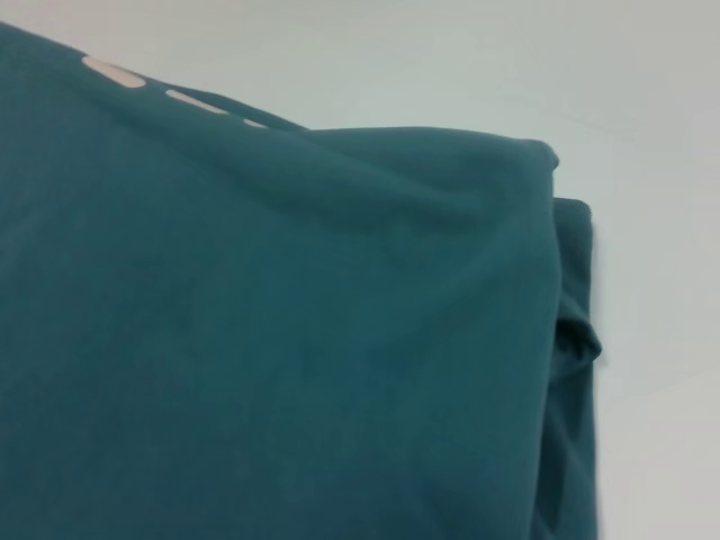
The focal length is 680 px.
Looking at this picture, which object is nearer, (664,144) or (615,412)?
(615,412)

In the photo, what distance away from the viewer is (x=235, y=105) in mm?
388

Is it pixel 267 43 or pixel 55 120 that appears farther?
pixel 267 43

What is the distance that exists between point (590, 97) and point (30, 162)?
35.7cm

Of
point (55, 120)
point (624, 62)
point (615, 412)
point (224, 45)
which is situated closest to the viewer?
point (615, 412)

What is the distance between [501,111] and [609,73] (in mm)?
125

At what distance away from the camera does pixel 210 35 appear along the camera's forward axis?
1.439 feet

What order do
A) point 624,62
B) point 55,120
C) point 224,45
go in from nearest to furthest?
point 55,120, point 224,45, point 624,62

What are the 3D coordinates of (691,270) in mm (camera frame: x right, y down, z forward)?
(171, -1, 363)

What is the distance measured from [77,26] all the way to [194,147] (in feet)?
0.448

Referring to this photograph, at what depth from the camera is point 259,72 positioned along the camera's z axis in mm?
418

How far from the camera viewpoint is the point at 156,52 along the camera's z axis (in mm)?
411

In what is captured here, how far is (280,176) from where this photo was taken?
1.122ft

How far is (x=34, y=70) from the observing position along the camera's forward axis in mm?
377

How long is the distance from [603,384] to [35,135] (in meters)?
0.296

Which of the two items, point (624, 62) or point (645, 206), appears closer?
point (645, 206)

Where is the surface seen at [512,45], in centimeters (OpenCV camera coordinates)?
(10.9, -17.0, 51.6)

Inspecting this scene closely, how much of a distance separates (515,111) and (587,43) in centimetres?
14.6

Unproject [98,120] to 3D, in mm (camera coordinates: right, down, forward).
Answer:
(-139, -78, 356)

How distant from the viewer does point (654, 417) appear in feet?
0.947

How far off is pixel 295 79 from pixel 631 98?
0.243 meters

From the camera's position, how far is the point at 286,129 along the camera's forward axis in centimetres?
37.8

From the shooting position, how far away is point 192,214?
1.074 ft
